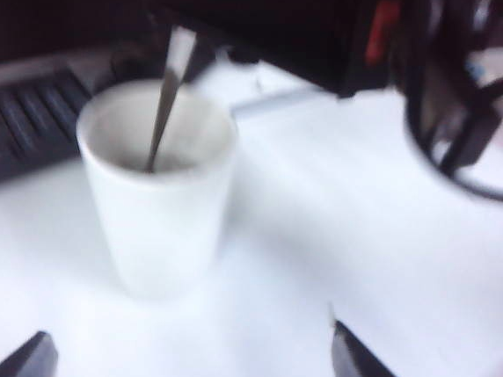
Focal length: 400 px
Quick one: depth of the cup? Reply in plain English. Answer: The depth of the cup is 18.6 cm.
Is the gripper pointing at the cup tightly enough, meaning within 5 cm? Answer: yes
